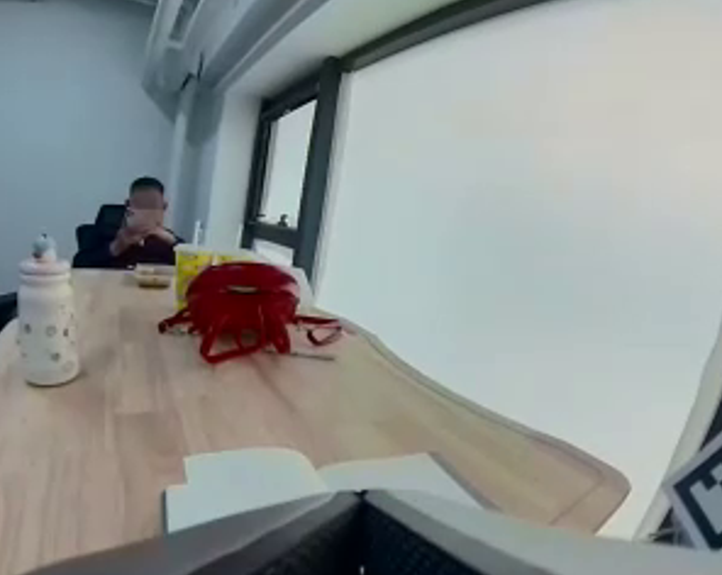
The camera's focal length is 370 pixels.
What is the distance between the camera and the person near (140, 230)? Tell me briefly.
Around 148.2 cm.

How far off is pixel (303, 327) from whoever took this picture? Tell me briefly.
Estimated at 84.1 cm.

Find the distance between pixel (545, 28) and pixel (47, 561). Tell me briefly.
Close to 135.0 cm.

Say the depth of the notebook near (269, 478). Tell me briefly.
About 31.8 cm from the camera.

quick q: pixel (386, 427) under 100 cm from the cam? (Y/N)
Y.

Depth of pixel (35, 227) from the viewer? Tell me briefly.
Roughly 238.5 cm from the viewpoint.

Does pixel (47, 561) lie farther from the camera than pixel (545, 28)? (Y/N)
N.

